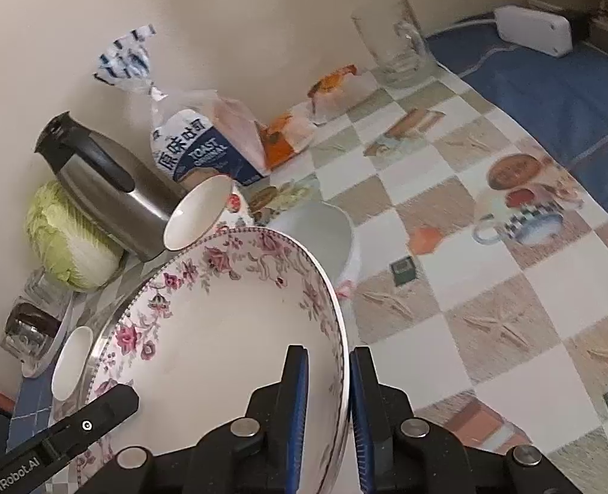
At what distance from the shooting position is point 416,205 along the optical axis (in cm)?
32.4

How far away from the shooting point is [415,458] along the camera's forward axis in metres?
0.067

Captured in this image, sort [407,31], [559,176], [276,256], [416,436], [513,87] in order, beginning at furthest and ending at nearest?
[407,31]
[513,87]
[559,176]
[276,256]
[416,436]

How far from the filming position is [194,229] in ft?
1.532

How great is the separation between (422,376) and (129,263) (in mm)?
561

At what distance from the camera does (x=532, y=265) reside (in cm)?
22.7

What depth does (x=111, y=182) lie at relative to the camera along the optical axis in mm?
457

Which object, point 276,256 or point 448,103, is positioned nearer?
point 276,256

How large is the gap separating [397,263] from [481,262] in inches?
2.81

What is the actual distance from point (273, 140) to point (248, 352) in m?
0.380

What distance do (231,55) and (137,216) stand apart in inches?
11.56

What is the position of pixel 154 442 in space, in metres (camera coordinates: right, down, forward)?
(-0.085, 0.108, 0.174)

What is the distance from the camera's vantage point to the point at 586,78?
11.27 inches

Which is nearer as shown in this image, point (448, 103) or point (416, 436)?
point (416, 436)

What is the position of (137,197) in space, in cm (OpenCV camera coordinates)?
(-25.6, -7.7, 52.2)

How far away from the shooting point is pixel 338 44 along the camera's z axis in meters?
0.531

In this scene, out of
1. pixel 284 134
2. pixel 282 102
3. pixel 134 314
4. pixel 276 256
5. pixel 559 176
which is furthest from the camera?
pixel 282 102

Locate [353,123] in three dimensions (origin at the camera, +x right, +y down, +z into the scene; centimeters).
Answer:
(6.6, -16.6, 47.2)

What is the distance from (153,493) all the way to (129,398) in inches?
5.65

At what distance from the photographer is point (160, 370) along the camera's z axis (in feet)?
0.648

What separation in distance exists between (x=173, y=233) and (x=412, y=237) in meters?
0.293

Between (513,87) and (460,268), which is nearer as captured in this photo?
(460,268)

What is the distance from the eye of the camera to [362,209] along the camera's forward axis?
0.362 metres
